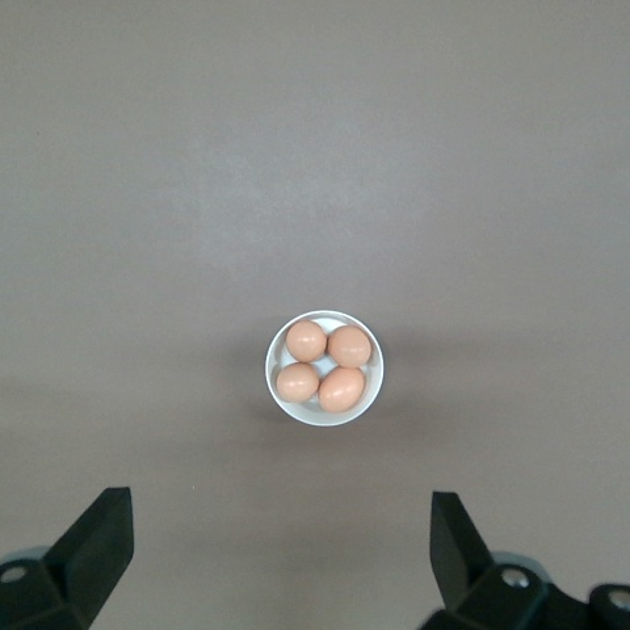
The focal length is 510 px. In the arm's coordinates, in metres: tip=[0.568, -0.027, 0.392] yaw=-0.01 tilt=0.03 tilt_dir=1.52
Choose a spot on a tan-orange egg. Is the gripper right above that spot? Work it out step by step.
Tan-orange egg: pixel (306, 337)
Where the gripper would land: (305, 347)
Error right in the image ≈ 0.002 m
Error up in the image ≈ 0.009 m
Image right, in the arm's axes = (cos(yaw), sin(yaw)) = (cos(-0.01), sin(-0.01)) = (1.000, -0.010)
Image up, in the arm's axes = (-sin(yaw), cos(yaw)) = (0.010, 1.000)
Move = error right × image right + error up × image up = 0.002 × (1.000, -0.010) + 0.009 × (0.010, 1.000) = (0.002, 0.009) m
New position = tip + move = (0.568, -0.027) + (0.002, 0.009) = (0.570, -0.018) m
Distance to move = √(0.002² + 0.009²) = 0.009 m
Lined up (within 0.02 m)? 0.009 < 0.02, so yes
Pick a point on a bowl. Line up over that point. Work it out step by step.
Bowl: pixel (306, 412)
Where the gripper would land: (305, 347)
Error right in the image ≈ 0.001 m
Error up in the image ≈ -0.071 m
Image right, in the arm's axes = (cos(yaw), sin(yaw)) = (cos(-0.01), sin(-0.01)) = (1.000, -0.010)
Image up, in the arm's axes = (-sin(yaw), cos(yaw)) = (0.010, 1.000)
Move = error right × image right + error up × image up = 0.001 × (1.000, -0.010) + (-0.071) × (0.010, 1.000) = (0.000, -0.071) m
New position = tip + move = (0.568, -0.027) + (0.000, -0.071) = (0.568, -0.098) m
Distance to move = √(0.000² + (-0.071)²) = 0.071 m
Lined up already (within 0.02 m)? 0.071 ≥ 0.02, so no
